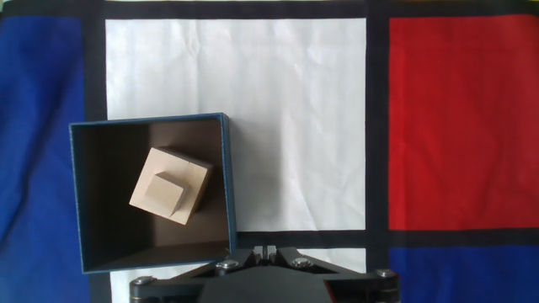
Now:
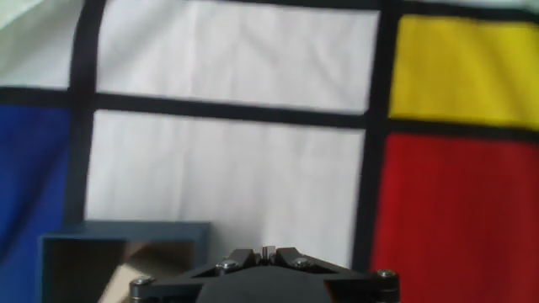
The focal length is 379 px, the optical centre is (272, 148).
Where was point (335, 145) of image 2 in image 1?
[340, 35]
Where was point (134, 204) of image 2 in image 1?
[151, 107]
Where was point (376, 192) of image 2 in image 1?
[382, 78]
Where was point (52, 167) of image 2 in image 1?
[69, 76]
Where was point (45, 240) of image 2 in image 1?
[73, 127]
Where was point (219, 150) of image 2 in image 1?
[228, 49]
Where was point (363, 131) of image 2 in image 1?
[364, 19]
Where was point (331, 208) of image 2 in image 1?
[340, 96]
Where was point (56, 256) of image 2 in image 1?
[83, 151]
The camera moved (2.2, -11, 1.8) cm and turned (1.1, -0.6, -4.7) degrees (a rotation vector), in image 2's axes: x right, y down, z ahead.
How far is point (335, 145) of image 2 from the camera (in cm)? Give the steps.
Match in image 1: (340, 35)
Lens distortion: small
Corrected for the turn = (340, 35) rotated by (-1.1, 0.6, 4.7) degrees = (352, 49)
Disparity in y = 49 - 145 = -96 px
Pixels from centre = 49 - 148 = -99 px
Depth = (focal length * move down - pixels from centre * move ahead) / disparity = (379 * (-11) - (-99) * 1.8) / (-96) = (-4169 - (-178.2)) / (-96) = -3990.8 / (-96) = 41.6 cm
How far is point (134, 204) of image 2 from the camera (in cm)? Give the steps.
Match in image 1: (151, 107)
Lens distortion: small
Corrected for the turn = (151, 107) rotated by (-1.1, 0.6, 4.7) degrees = (159, 105)
Disparity in y = 105 - 204 = -99 px
Pixels from centre = 105 - 148 = -43 px
Depth = (focal length * move down - pixels from centre * move ahead) / disparity = (379 * (-11) - (-43) * 1.8) / (-99) = (-4169 - (-77.4)) / (-99) = -4091.6 / (-99) = 41.3 cm
